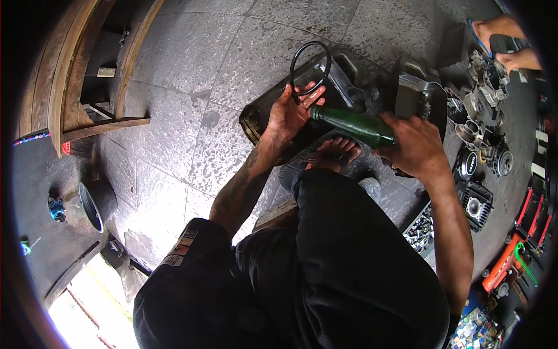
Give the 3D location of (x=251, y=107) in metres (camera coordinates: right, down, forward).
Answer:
(-0.097, -0.179, 0.456)

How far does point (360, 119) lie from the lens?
266 millimetres

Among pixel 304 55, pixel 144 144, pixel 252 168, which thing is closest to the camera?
pixel 252 168

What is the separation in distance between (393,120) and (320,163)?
23.7cm

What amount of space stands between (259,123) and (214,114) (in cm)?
14.9

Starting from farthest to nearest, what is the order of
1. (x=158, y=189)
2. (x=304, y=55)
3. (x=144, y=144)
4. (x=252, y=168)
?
1. (x=158, y=189)
2. (x=144, y=144)
3. (x=304, y=55)
4. (x=252, y=168)

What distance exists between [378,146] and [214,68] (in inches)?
19.14

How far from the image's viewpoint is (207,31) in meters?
0.392

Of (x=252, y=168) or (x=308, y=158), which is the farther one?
(x=308, y=158)

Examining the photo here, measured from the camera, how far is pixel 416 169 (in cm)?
19.1

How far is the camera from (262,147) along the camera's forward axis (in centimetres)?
35.6

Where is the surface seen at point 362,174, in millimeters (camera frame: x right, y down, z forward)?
(231, 4, 519)

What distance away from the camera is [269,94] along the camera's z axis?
44.3cm

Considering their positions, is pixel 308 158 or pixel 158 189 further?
pixel 158 189

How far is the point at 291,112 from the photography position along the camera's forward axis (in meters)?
0.371

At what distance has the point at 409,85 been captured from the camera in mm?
392

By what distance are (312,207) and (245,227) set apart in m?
0.377

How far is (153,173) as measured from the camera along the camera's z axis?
0.557m

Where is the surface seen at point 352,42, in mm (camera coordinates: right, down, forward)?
(188, -380, 393)

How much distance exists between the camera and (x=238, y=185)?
0.343 metres

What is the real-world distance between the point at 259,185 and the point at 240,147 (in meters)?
0.196

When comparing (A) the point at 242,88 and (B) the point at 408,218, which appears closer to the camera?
(A) the point at 242,88

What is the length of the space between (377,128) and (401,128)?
0.050 m
